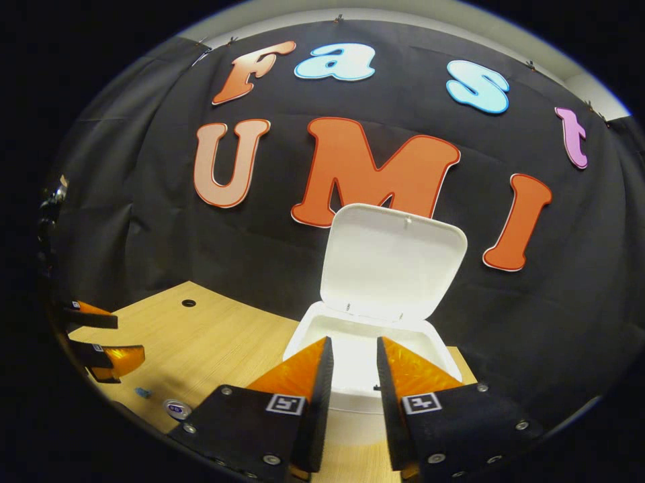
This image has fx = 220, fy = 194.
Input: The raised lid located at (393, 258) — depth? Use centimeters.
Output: 27.7 centimeters.
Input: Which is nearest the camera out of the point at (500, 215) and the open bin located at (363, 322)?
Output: The open bin located at (363, 322).
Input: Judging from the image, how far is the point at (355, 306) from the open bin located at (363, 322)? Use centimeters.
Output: 2.9 centimeters.
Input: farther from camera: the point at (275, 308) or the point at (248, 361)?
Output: The point at (275, 308).
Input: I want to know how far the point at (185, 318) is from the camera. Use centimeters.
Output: 55.2 centimeters.
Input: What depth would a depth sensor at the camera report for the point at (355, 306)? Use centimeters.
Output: 31.0 centimeters.
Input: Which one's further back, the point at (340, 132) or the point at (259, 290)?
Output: The point at (259, 290).
